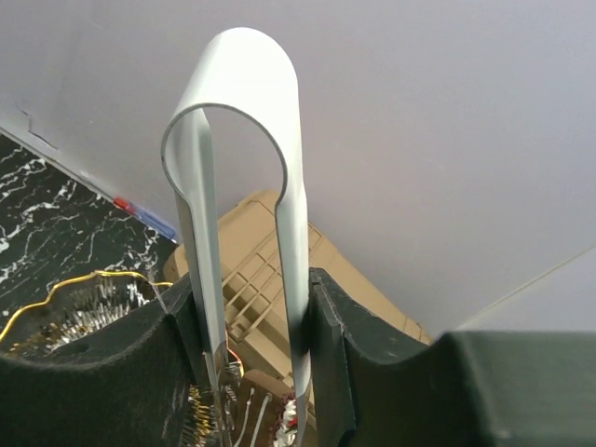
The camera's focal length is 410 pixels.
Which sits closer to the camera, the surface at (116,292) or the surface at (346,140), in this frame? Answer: The surface at (116,292).
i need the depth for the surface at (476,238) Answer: 26.0 in.
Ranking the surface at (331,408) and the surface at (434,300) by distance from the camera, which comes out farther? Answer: The surface at (434,300).
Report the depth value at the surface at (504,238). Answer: 25.7 in.
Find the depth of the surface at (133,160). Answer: 26.2 in.
